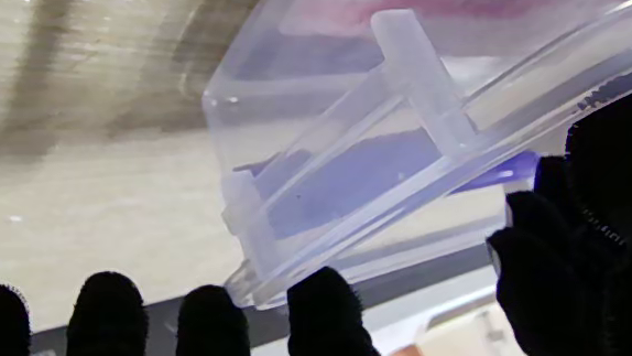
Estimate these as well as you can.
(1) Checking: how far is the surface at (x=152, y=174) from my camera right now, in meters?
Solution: 0.241 m
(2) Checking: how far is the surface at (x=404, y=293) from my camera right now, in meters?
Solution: 0.731 m
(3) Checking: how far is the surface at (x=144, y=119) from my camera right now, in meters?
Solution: 0.193 m
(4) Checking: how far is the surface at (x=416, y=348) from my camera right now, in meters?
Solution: 0.756 m
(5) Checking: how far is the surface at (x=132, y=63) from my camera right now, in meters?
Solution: 0.159 m
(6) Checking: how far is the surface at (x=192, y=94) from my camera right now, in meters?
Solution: 0.189 m
